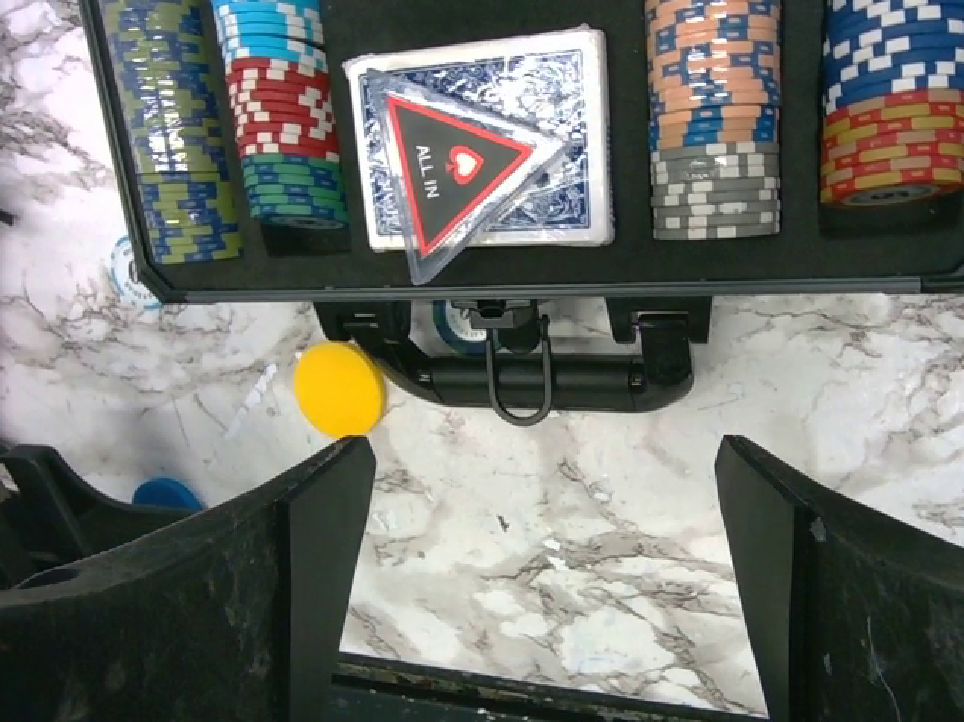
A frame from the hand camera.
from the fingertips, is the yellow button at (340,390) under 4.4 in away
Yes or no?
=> No.
